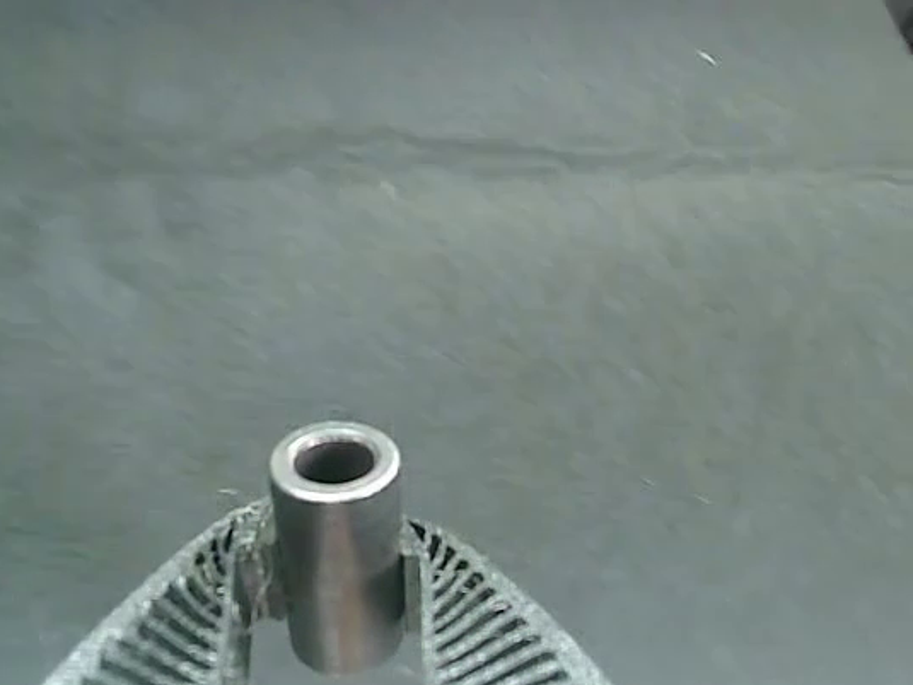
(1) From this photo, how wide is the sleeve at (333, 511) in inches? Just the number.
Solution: 0.8
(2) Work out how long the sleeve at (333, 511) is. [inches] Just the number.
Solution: 1.6
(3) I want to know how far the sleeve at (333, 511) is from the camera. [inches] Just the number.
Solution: 4.3
